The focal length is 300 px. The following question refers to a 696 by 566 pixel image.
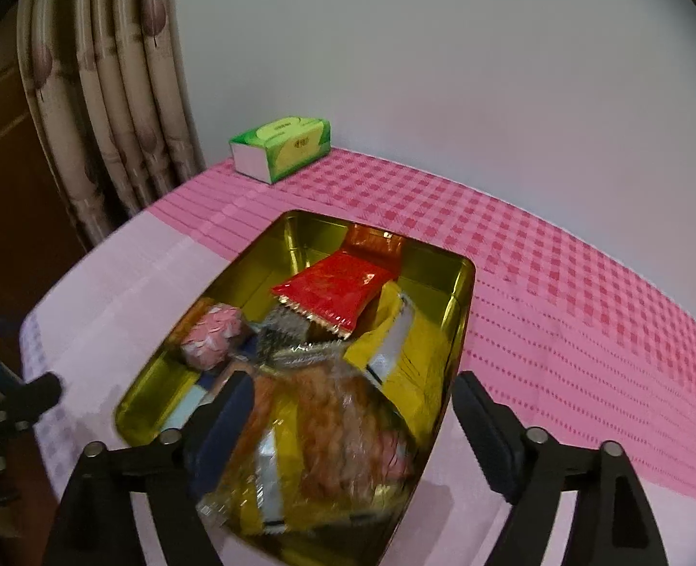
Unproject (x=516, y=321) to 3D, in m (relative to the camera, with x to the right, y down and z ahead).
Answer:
(0.148, 0.033, 0.231)

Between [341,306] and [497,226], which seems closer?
[341,306]

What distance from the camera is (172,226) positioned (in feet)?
1.10

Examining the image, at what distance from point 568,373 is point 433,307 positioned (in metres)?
0.14

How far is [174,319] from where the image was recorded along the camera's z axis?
23.7cm

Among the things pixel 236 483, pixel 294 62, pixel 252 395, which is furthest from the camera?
pixel 294 62

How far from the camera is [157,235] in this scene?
32.4cm

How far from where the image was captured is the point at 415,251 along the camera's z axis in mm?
235

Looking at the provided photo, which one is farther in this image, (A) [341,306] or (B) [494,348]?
(B) [494,348]

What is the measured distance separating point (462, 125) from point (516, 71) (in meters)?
0.11

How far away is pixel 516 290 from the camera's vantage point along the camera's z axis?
0.840 ft

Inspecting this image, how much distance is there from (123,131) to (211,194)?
0.49 metres

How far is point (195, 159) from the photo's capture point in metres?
0.75

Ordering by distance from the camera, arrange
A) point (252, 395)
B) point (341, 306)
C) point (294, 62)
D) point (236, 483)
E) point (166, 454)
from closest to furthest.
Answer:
point (166, 454) < point (252, 395) < point (236, 483) < point (341, 306) < point (294, 62)

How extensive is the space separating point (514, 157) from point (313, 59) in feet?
1.14

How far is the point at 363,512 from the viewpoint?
0.11 metres

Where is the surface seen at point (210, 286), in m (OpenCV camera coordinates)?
(-0.099, 0.002, 0.199)

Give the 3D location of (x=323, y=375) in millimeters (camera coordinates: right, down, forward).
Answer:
(-13, 48, 149)

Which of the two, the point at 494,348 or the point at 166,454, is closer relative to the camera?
the point at 166,454

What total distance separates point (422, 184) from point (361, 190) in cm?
8.8

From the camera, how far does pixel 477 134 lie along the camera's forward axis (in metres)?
0.34

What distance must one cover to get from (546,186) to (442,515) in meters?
0.39

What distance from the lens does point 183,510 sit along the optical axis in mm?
43
